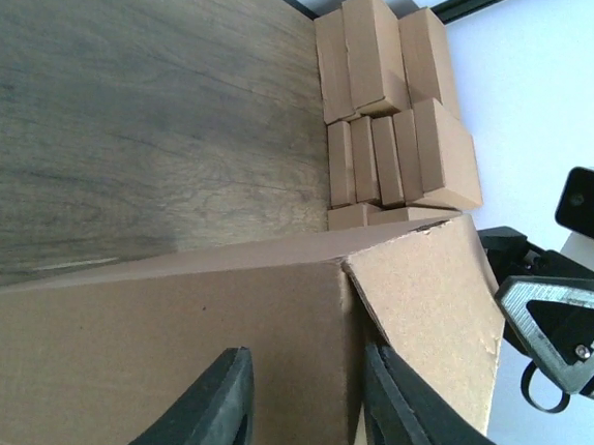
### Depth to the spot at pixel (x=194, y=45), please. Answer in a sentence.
The spot at pixel (x=194, y=45) lies at roughly 44.4 cm from the camera.

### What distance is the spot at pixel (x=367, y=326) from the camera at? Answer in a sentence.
The camera sees the spot at pixel (x=367, y=326) at a depth of 10.4 cm.

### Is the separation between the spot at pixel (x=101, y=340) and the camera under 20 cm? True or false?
True

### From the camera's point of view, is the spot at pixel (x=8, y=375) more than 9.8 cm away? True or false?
True

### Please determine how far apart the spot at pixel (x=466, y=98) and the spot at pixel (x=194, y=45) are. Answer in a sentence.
The spot at pixel (x=466, y=98) and the spot at pixel (x=194, y=45) sit about 51.5 cm from each other.

